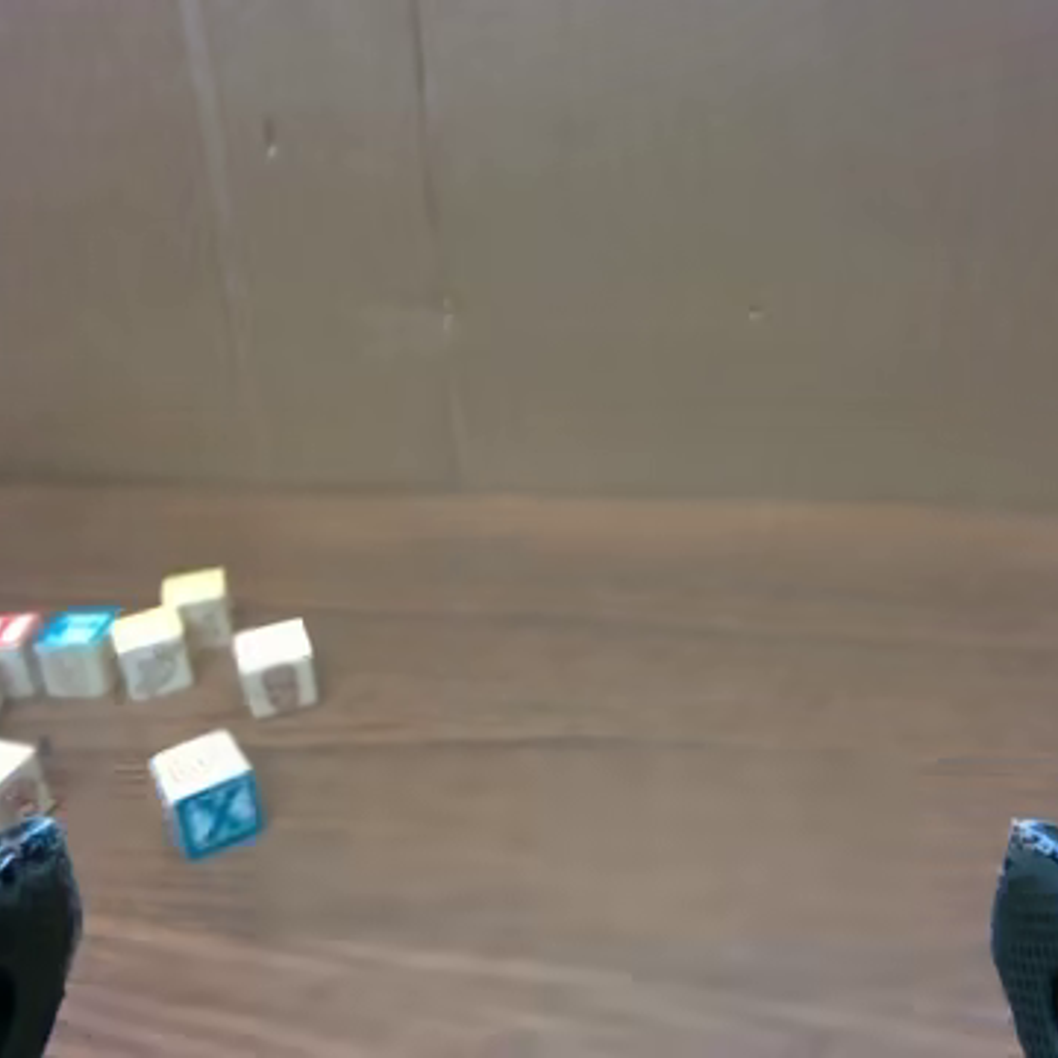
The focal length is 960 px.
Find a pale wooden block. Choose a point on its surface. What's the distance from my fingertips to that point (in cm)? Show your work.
Where the fingertips would meet: pixel (527, 875), depth ≈ 9.5 cm
Pale wooden block: pixel (148, 633), depth ≈ 44.8 cm
Forward = object depth − fingertip depth = 44.8 − 9.5 = 35.3 cm
Right of the fingertips ≈ -17.9 cm
Down from the fingertips ≈ 1.6 cm
Straight-line distance = √(forward² + right² + down²) = √(35.3² + (-17.9)² + 1.6²) = 39.6 cm
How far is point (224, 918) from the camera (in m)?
0.330
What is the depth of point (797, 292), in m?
0.567
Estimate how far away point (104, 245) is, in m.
0.638
